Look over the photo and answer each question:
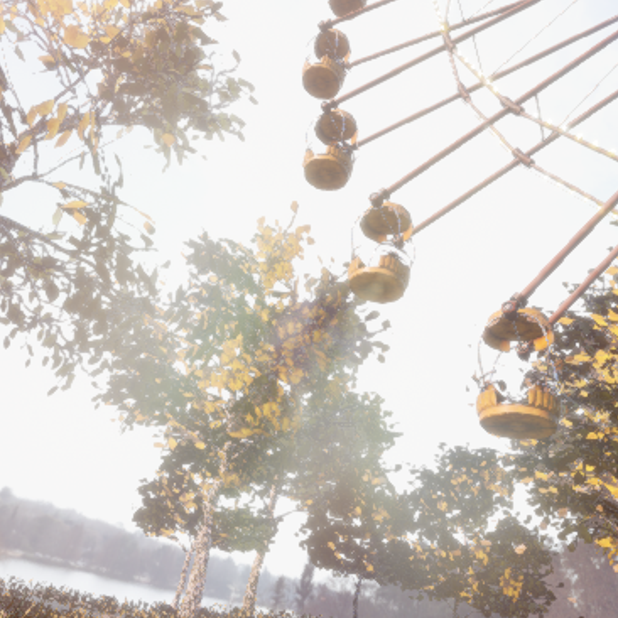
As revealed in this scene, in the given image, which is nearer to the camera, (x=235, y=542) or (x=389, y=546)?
(x=389, y=546)

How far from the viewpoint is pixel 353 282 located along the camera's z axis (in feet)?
49.6

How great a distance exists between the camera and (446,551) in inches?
973

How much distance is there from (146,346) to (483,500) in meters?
26.0

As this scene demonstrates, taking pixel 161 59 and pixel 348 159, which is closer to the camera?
pixel 348 159

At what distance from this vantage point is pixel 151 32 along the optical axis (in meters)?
26.3

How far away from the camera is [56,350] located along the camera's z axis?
33.4 meters

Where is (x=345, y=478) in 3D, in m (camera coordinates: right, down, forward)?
(2.95, 13.28, 42.18)

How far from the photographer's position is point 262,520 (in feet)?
142

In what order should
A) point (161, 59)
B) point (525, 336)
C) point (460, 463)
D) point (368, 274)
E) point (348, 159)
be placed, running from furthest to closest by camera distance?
point (460, 463), point (161, 59), point (348, 159), point (368, 274), point (525, 336)

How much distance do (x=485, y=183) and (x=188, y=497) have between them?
1327 inches

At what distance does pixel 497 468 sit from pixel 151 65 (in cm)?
2694

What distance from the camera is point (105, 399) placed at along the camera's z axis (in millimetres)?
45554

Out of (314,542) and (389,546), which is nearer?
(389,546)

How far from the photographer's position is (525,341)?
1331 cm

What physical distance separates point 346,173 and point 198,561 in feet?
103

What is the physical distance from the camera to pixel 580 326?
22.6 metres

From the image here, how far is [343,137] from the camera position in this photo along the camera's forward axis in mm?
20368

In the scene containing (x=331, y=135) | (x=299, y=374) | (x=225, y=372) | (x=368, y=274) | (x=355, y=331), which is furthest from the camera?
(x=355, y=331)

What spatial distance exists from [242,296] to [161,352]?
178 inches

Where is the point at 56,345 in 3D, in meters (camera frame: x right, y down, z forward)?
(-15.22, 2.20, 33.55)

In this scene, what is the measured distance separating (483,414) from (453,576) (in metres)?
17.2

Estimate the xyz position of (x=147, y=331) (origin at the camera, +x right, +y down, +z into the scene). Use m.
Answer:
(-12.45, 1.77, 42.78)
